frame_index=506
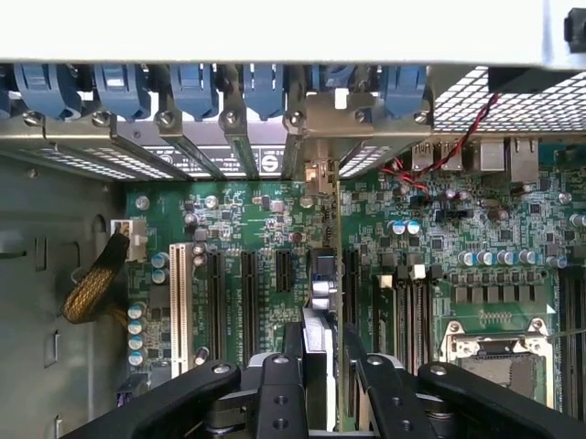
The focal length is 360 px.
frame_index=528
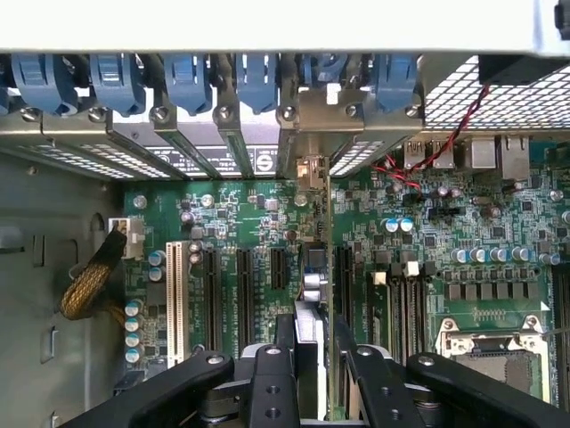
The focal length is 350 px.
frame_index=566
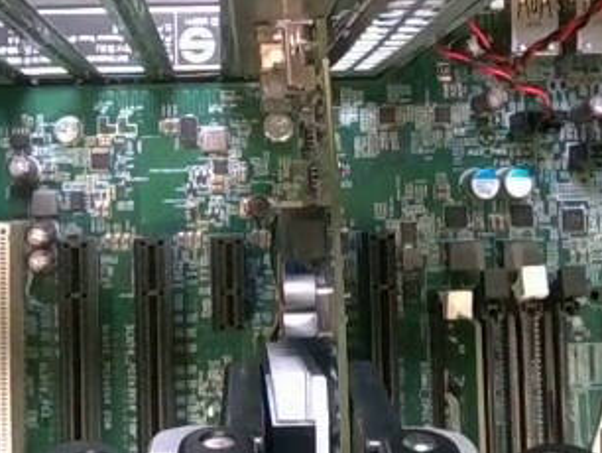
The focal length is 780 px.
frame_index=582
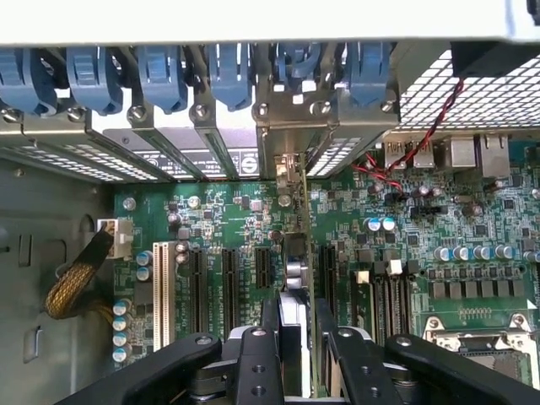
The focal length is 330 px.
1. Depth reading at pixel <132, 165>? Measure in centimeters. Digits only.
16.4
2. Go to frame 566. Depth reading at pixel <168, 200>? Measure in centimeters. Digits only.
21.4
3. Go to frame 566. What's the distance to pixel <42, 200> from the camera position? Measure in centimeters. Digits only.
20.9
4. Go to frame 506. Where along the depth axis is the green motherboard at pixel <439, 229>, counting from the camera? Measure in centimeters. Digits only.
22.8
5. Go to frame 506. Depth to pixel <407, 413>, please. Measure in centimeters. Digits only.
7.8
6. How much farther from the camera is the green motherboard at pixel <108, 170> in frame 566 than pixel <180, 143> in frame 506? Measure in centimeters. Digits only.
8.7
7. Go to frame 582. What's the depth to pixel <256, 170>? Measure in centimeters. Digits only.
18.5
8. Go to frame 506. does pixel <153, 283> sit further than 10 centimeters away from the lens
Yes
